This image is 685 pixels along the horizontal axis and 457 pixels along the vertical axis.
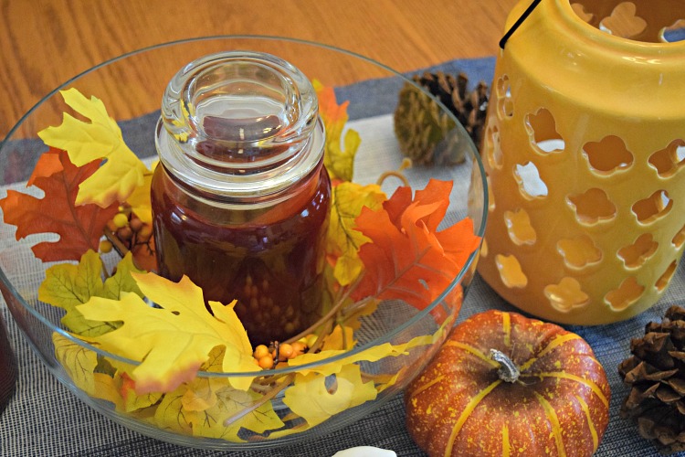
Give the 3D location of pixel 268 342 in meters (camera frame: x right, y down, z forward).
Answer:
(-0.05, 0.07, 0.52)

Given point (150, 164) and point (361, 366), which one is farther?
point (150, 164)

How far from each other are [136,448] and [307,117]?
239mm

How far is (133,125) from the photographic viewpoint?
63 centimetres

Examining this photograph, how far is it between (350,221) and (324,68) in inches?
7.3

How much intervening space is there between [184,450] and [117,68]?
10.7 inches

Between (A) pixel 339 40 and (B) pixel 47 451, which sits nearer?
(B) pixel 47 451

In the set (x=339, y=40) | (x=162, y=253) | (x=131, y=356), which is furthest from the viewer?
(x=339, y=40)

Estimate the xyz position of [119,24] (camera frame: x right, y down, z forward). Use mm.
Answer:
(-235, -215, 858)

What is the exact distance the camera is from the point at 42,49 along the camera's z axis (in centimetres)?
81

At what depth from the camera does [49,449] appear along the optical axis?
51 centimetres

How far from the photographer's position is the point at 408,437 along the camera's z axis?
0.53 m

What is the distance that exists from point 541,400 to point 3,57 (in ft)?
2.00

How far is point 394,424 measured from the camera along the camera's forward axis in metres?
0.54

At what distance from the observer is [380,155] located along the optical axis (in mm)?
676

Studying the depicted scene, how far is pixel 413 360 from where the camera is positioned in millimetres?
471

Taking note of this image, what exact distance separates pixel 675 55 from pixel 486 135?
0.14m

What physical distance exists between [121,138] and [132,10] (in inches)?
16.1

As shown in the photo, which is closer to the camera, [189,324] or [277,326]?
[189,324]

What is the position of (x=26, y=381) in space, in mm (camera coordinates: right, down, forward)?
(-212, 103, 547)

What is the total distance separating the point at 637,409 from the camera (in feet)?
1.75

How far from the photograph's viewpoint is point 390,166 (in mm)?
664

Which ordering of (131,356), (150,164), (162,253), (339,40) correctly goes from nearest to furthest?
(131,356) < (162,253) < (150,164) < (339,40)
